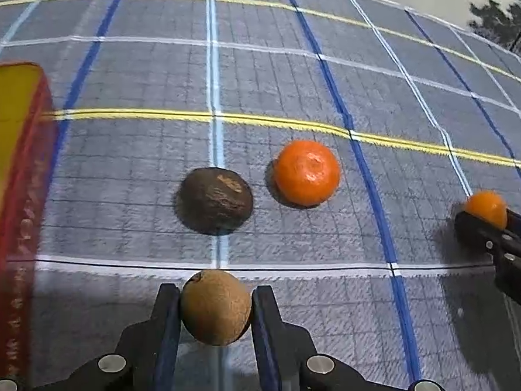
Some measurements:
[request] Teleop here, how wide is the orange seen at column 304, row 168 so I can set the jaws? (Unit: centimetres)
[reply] 4
